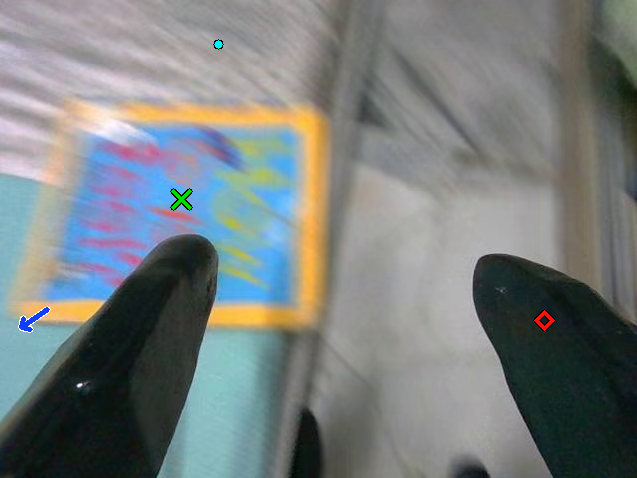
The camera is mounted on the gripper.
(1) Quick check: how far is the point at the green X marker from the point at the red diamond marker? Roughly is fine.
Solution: Close to 23 centimeters.
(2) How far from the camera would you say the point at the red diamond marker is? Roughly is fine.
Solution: 7 centimeters or so.
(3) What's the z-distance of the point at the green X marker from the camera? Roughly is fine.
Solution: The camera is 26 centimeters from the point at the green X marker.
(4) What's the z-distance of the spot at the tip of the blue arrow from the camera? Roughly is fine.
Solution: The camera is 22 centimeters from the spot at the tip of the blue arrow.
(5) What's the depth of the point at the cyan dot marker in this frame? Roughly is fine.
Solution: 33 centimeters, roughly.
